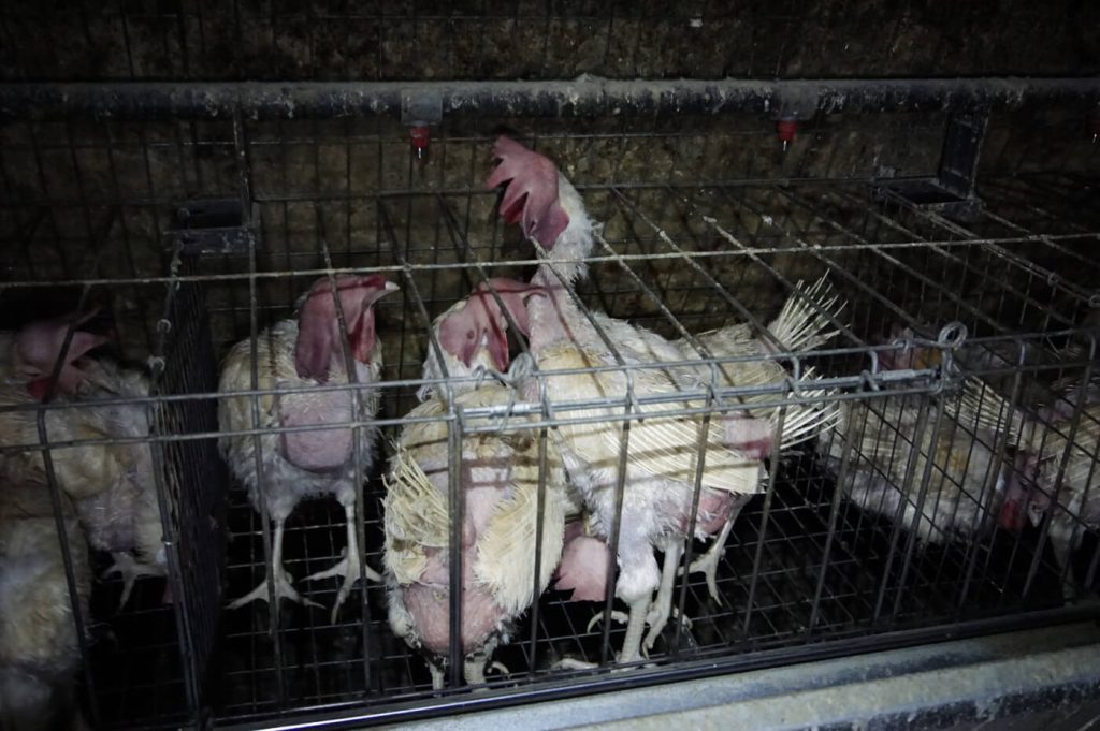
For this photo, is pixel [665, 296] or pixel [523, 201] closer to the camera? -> pixel [523, 201]
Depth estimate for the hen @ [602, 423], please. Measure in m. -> 1.12
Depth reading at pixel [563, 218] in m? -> 1.23
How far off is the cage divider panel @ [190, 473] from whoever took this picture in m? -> 1.13
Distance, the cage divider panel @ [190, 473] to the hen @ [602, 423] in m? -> 0.34
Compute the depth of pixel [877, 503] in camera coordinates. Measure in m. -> 1.33
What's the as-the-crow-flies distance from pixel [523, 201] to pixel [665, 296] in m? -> 0.29
